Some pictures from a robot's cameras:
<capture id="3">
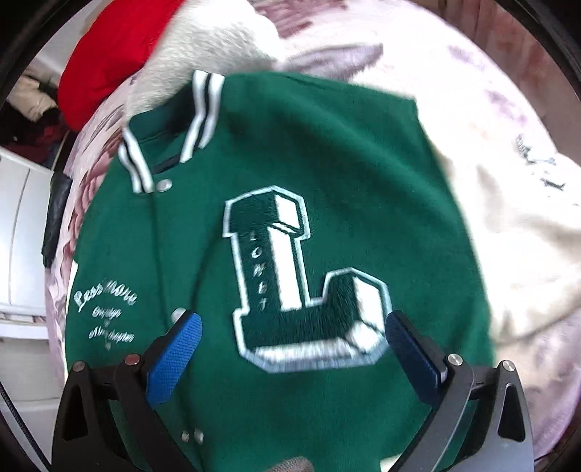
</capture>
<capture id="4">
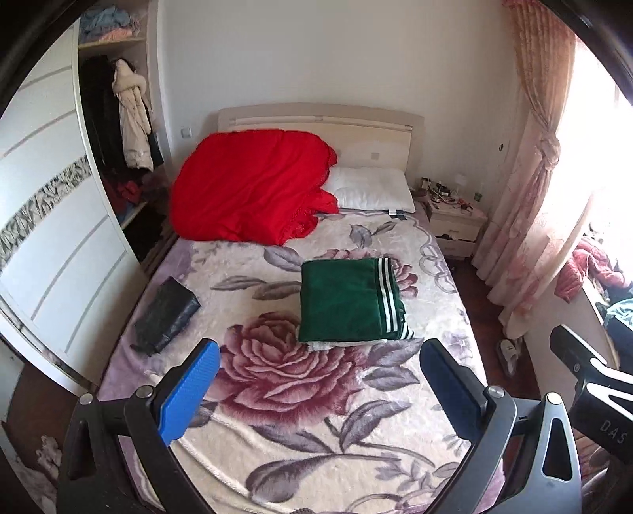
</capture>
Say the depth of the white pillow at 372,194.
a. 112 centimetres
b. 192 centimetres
a.

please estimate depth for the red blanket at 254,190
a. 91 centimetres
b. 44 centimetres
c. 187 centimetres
a.

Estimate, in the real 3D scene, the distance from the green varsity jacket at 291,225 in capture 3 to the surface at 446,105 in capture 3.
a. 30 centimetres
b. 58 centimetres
a.

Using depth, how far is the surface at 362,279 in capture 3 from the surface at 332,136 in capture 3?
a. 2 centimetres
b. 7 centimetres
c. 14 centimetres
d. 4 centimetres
c.

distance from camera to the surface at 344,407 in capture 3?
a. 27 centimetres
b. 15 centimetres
b.

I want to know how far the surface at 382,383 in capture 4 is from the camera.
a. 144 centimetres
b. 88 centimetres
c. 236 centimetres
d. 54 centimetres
d.

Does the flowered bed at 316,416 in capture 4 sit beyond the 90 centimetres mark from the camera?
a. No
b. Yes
a.

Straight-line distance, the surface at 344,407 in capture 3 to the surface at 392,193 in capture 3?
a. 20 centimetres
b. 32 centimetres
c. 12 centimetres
a.

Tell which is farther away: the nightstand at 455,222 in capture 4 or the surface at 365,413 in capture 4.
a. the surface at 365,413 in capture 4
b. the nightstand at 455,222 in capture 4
b.

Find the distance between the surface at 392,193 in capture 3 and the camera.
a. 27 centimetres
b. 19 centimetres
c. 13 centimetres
b.

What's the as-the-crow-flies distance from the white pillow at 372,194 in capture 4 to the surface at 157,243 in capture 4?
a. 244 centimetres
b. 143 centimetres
b.

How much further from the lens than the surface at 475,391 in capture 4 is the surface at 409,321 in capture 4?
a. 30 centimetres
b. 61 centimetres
b.

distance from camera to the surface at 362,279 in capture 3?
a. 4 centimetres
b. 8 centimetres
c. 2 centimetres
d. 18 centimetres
d.

